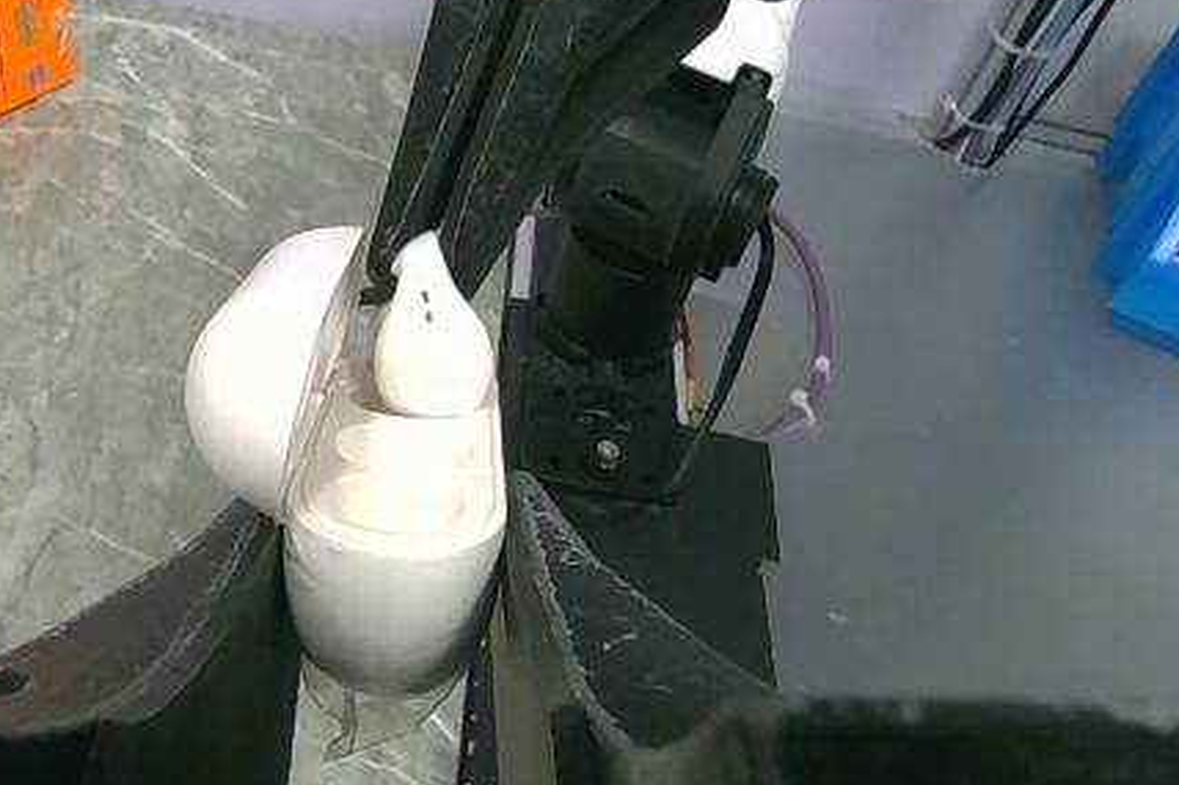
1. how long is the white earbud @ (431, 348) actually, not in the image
2.4 centimeters
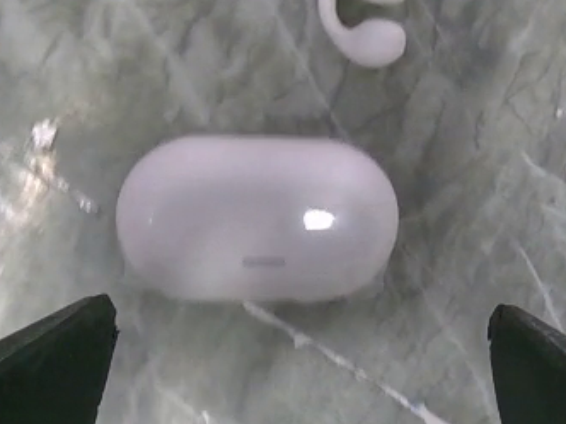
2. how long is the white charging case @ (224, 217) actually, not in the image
6.8 centimeters
